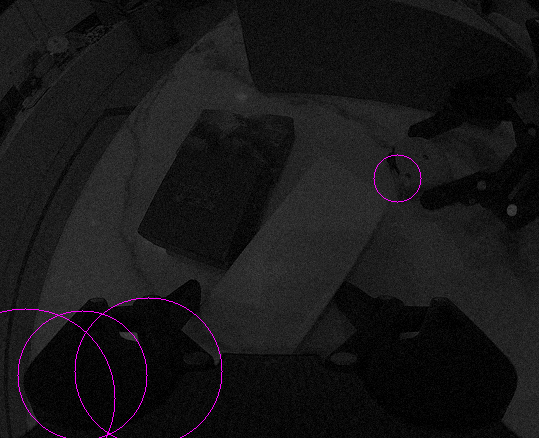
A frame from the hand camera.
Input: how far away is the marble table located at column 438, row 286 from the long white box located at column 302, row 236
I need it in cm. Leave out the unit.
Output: 10.2
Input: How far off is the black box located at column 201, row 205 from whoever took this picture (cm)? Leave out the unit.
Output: 15.3
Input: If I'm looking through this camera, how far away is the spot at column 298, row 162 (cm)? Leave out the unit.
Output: 19.3
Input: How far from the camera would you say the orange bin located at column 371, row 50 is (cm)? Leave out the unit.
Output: 15.7
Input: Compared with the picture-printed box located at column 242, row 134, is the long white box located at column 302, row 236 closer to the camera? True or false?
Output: true
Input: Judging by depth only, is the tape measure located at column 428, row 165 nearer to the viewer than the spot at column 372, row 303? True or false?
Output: false
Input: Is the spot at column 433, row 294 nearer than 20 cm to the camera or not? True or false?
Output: true
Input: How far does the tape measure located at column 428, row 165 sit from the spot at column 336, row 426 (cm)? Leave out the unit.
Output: 17.8
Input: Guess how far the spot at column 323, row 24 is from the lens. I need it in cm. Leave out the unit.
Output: 14.4
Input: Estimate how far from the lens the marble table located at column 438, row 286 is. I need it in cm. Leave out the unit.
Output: 14.0
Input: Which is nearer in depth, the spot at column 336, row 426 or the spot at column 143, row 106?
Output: spot at column 336, row 426
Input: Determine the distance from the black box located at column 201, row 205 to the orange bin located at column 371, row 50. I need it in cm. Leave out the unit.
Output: 18.0
